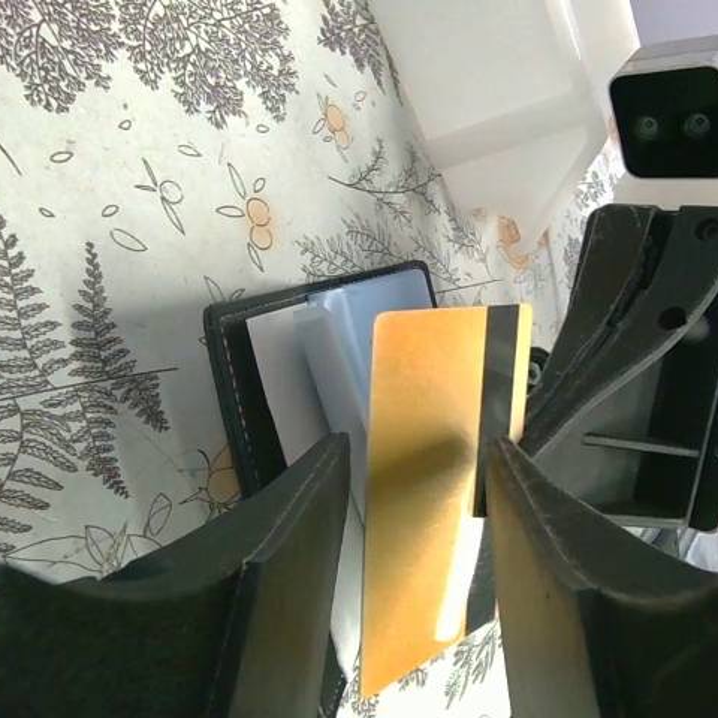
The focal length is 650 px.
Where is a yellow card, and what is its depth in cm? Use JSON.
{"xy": [427, 449], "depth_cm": 13.8}
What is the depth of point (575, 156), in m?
0.26
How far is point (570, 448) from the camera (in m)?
0.17
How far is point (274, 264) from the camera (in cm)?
20.4
